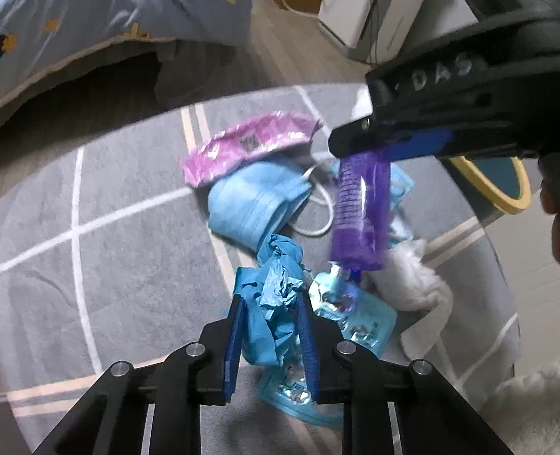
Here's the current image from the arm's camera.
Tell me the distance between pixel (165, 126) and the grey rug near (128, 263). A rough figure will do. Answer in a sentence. The 3D distance between pixel (165, 126) and the grey rug near (128, 263) comes to 138 mm.
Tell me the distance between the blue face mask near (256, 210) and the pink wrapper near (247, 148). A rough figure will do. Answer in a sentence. The 3D distance between the blue face mask near (256, 210) and the pink wrapper near (247, 148) comes to 58 mm.
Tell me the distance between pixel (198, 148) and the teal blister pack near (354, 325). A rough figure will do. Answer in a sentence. The 3D distance between pixel (198, 148) and the teal blister pack near (354, 325) comes to 172 mm.
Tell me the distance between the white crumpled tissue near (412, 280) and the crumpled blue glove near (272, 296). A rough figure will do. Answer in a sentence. The 3D distance between the white crumpled tissue near (412, 280) and the crumpled blue glove near (272, 296) comes to 116 mm.
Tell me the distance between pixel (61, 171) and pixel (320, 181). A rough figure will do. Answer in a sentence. The 3D distance between pixel (61, 171) and pixel (320, 181) comes to 257 mm.
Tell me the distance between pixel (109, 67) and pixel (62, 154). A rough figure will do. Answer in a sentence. The 3D distance between pixel (109, 67) and pixel (62, 154) comes to 429 mm.
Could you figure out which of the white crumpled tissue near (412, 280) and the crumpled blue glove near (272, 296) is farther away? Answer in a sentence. Of the white crumpled tissue near (412, 280) and the crumpled blue glove near (272, 296), the more distant from the viewpoint is the white crumpled tissue.
